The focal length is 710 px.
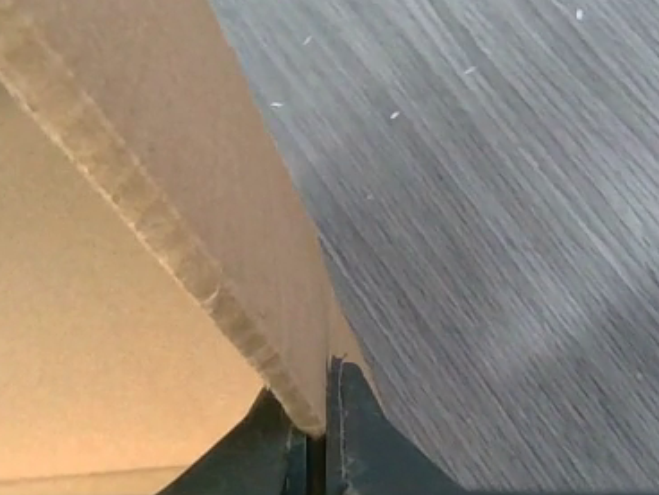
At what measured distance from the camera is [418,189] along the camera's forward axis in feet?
0.736

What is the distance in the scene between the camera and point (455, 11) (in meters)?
0.230

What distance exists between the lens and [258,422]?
10.4 centimetres

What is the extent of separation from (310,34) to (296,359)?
0.165 m

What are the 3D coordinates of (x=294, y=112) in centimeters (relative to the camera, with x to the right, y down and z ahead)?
(-1.2, -4.6, 24.3)

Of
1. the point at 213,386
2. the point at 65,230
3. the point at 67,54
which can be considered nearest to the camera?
the point at 67,54

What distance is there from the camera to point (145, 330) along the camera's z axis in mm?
190

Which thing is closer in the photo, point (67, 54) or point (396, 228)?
point (67, 54)

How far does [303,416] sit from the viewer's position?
0.102 metres

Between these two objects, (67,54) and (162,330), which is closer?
(67,54)

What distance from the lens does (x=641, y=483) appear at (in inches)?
7.48

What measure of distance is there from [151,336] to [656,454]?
5.60 inches

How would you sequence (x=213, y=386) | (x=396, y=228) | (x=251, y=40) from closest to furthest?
(x=213, y=386)
(x=396, y=228)
(x=251, y=40)

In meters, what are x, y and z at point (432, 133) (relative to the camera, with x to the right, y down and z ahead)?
(0.033, -0.036, 0.226)

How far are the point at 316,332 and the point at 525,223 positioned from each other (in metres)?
0.109

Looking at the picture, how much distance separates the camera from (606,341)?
7.84 inches

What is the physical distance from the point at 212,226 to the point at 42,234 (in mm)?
98

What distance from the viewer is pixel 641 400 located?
193mm

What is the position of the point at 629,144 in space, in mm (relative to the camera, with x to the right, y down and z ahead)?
(87, -30, 206)

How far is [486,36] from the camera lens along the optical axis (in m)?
0.226

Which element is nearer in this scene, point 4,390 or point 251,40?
point 4,390

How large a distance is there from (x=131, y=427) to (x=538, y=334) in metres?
0.128

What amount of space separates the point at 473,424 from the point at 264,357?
0.412ft
